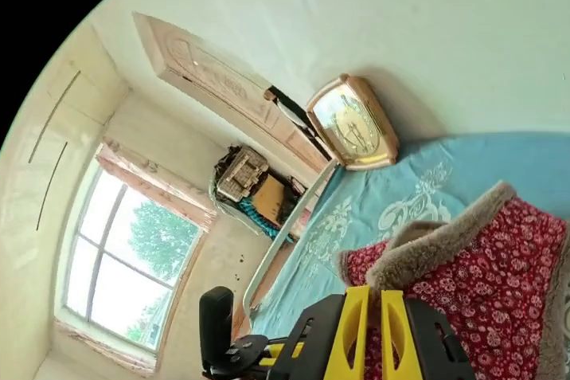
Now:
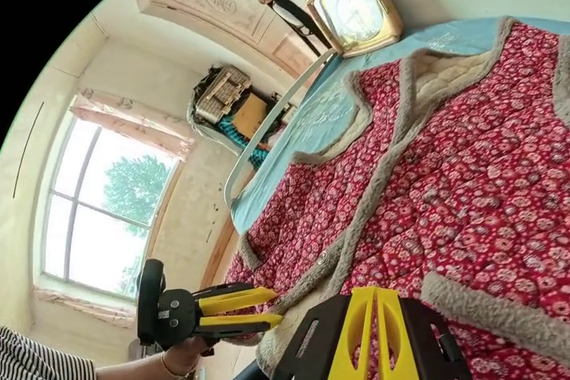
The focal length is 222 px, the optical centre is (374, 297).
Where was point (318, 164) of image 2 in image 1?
hidden
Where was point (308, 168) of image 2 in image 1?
hidden
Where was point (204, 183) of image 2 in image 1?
[226, 254]
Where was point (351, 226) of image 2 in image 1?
out of view
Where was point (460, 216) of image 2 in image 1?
out of view
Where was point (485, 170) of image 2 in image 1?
out of view
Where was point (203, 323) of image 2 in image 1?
moved
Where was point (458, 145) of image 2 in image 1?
out of view
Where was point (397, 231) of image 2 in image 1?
out of view
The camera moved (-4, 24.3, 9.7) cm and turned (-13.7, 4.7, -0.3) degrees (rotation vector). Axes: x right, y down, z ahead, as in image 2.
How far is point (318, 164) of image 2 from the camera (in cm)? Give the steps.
Same point in image 1: hidden, so can't triangulate
Depth by eye ≈ 34.7 cm
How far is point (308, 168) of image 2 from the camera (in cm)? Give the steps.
Same point in image 1: hidden, so can't triangulate
Depth by eye ≈ 34.2 cm
